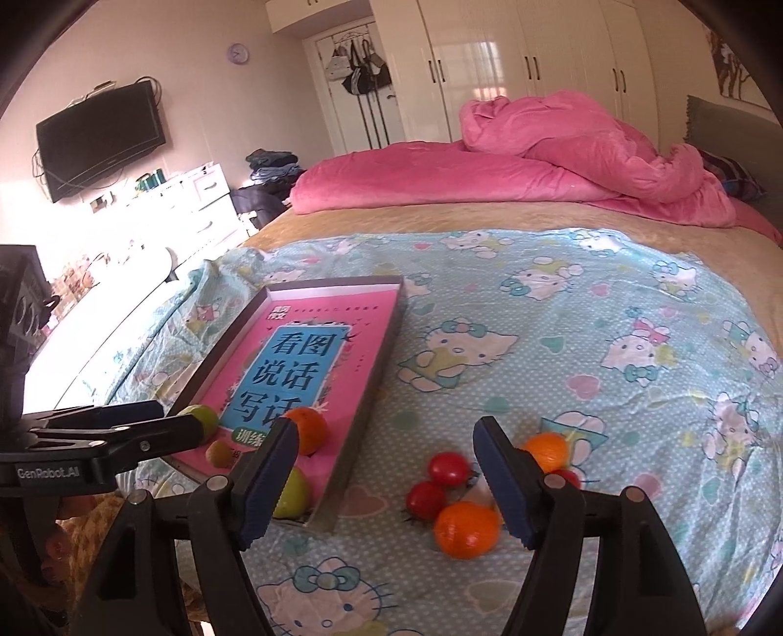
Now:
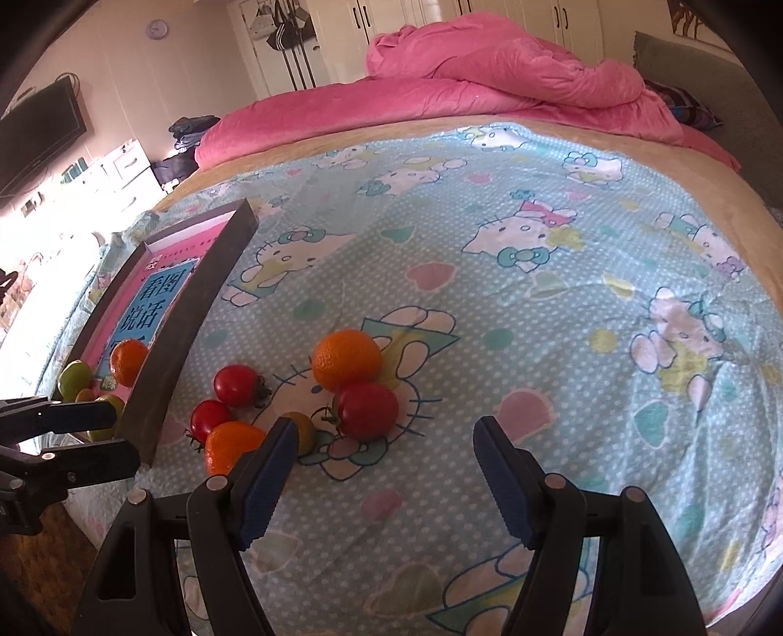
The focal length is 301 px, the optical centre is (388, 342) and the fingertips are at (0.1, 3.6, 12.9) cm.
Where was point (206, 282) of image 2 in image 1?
[383, 361]
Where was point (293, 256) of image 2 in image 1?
[465, 349]
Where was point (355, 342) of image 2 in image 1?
[559, 442]
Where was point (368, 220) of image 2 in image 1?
[523, 324]
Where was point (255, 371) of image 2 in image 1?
[465, 458]
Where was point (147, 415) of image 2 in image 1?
[338, 488]
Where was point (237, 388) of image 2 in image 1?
[455, 473]
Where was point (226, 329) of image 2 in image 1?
[416, 413]
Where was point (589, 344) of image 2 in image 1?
[680, 441]
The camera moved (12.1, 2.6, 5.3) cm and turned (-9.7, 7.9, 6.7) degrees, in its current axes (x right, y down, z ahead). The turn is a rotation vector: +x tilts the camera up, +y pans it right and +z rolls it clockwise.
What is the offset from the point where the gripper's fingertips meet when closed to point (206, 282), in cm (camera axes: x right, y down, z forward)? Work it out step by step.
Same point in image 1: (383, 361)
Lens distortion: too large to triangulate
Estimated depth ≈ 23.7 cm
Right of the camera ≈ -16.7 cm
Down from the camera ≈ -5.5 cm
Offset = (right, down, depth) - fingertips = (-16.7, -5.5, 23.7) - (0.1, 3.6, 12.9) = (-16.8, -9.1, 10.8) cm
Is that point where the fingertips would close? no
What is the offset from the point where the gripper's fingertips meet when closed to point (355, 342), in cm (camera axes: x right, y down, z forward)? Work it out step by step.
Same point in image 1: (559, 442)
Lens distortion: too large to triangulate
Estimated depth ≈ 15.7 cm
Right of the camera = (x - centre x) * depth / focal length = (355 - 388) * 15.7 / 301 = -1.7 cm
Down from the camera = (y - centre y) * depth / focal length = (342 - 342) * 15.7 / 301 = 0.0 cm
Offset = (right, down, depth) - fingertips = (-1.7, 0.0, 15.7) - (0.1, 3.6, 12.9) = (-1.8, -3.6, 2.8) cm
Is that point where the fingertips would close? no
